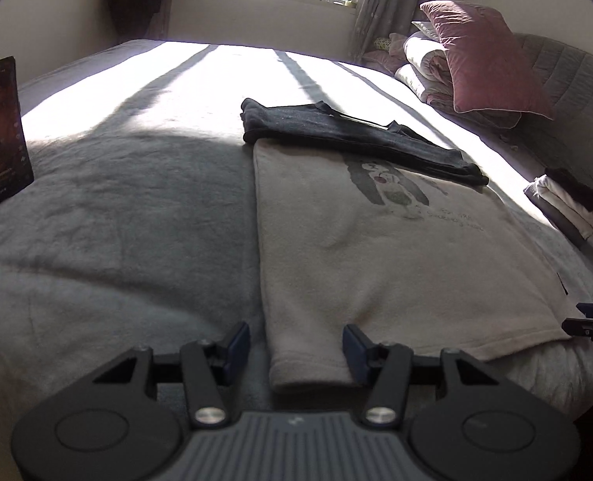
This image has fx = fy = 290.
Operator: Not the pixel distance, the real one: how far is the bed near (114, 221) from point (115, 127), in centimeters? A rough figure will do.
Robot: 21
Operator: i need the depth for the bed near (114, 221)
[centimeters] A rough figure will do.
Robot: 19
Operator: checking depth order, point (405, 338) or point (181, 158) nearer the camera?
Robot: point (405, 338)
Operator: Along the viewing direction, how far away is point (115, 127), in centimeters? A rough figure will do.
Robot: 32
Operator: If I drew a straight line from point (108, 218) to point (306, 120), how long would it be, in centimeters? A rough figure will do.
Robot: 30
